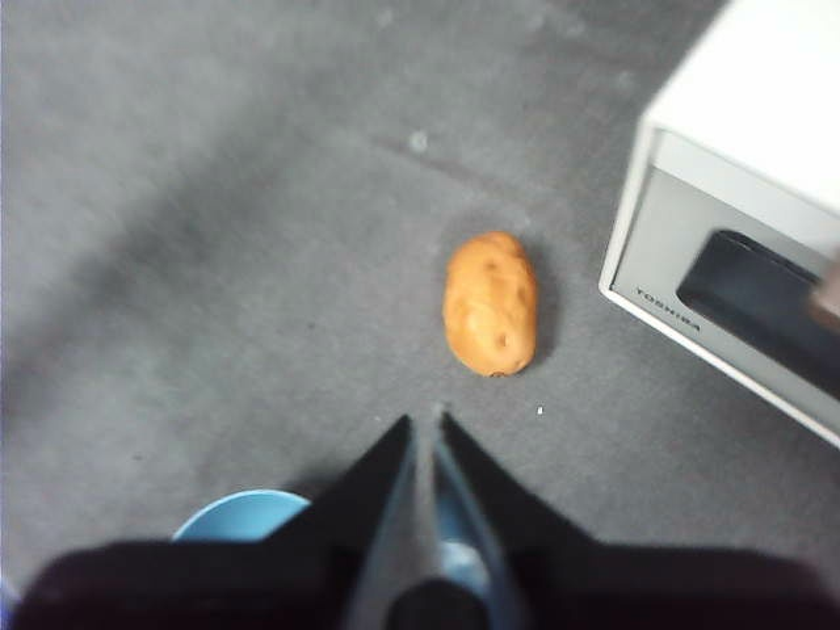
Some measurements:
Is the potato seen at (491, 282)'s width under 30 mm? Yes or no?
no
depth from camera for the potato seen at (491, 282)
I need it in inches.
14.0
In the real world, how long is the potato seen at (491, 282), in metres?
0.089
